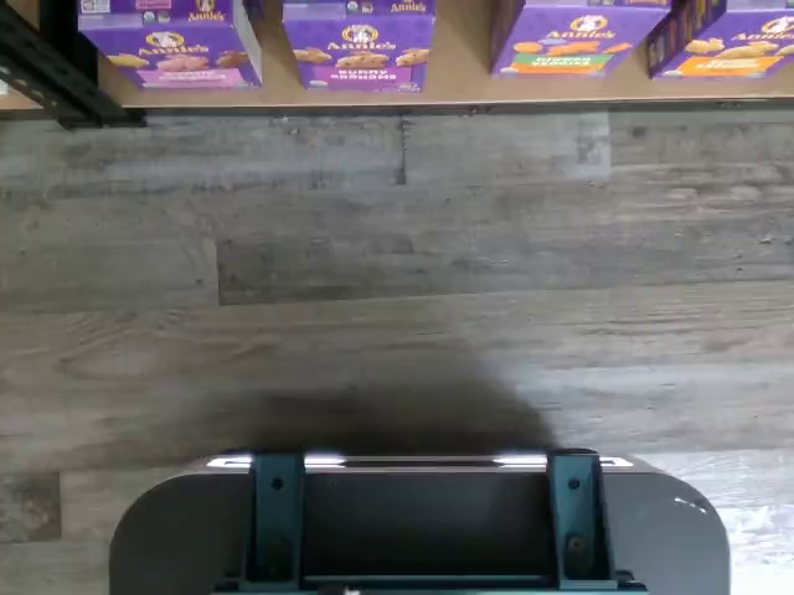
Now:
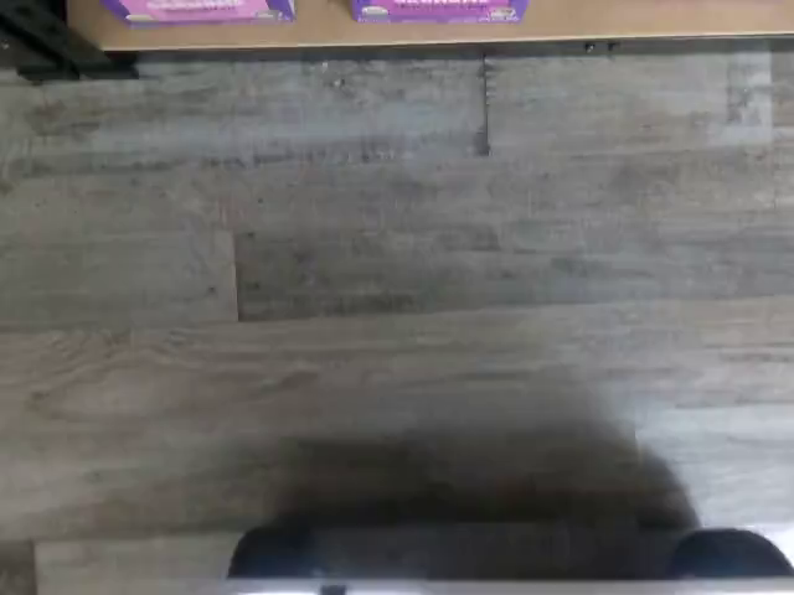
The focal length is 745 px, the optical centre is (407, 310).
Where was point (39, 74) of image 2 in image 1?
[73, 123]
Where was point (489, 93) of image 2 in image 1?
[405, 141]
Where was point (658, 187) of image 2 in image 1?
[528, 208]
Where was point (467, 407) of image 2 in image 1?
[390, 369]
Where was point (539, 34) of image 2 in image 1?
[435, 99]
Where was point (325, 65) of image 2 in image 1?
[285, 119]
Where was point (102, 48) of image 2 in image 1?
[121, 106]
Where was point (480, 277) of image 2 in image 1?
[400, 272]
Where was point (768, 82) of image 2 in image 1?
[607, 134]
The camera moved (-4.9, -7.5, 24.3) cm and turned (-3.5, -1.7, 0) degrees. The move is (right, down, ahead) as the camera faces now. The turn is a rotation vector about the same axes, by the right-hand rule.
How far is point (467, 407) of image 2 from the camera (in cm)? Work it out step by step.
Match in image 1: (390, 369)
Lens distortion: small
With the camera's turn undone = (390, 369) rotated by (3.5, 1.7, 0) degrees = (412, 323)
Disparity in y = 323 - 407 = -84 px
Pixels from centre = 323 - 310 = 13 px
Depth = (focal length × move down - pixels from centre × move ahead) / disparity = (745 × (-7.5) - 13 × 24.3) / (-84) = (-5587.5 - 315.9) / (-84) = -5903.4 / (-84) = 70.3 cm
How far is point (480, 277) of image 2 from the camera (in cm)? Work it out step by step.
Match in image 1: (400, 272)
Lens distortion: small
With the camera's turn undone = (400, 272) rotated by (3.5, 1.7, 0) degrees = (422, 226)
Disparity in x = 422 - 480 = -58 px
Pixels from centre = 422 - 407 = 15 px
Depth = (focal length × move right - pixels from centre × move ahead) / disparity = (745 × (-4.9) - 15 × 24.3) / (-58) = (-3650.5 - 364.5) / (-58) = -4015 / (-58) = 69.2 cm
